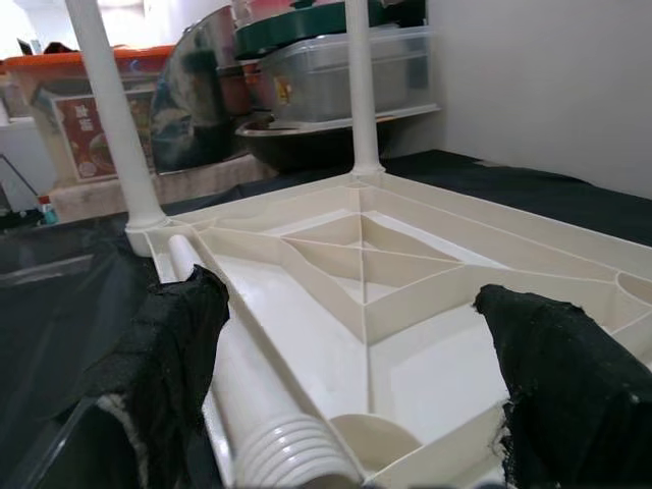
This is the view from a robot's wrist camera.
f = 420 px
Question: Give the range difference of the spot at column 309, row 30 relative to the spot at column 541, row 276.
Answer: 440 millimeters

Question: camera to the spot at column 83, row 216 distance pls
Answer: 963 millimeters

Question: Could you estimate how far the spot at column 410, row 224 is from the camera?
Answer: 486 millimeters

Question: So how far away from us is the spot at column 455, row 75 in this picture?
Answer: 764 millimeters

Question: How far would I have to move to get from the spot at column 83, row 216 to the spot at column 19, row 271 in a straight line?
Answer: 496 millimeters

Question: What's the straight distance from the spot at column 309, row 30 over to the spot at column 455, row 75?
Answer: 278 millimeters

Question: What is the range offset of the spot at column 19, row 271 behind the spot at column 220, row 438?
Answer: 337 millimeters

